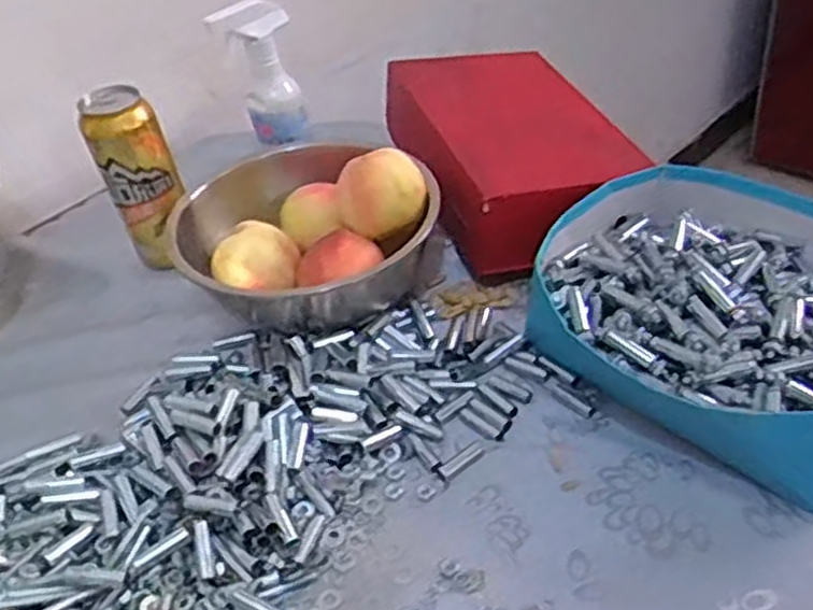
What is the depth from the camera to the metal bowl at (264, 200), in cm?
74.4
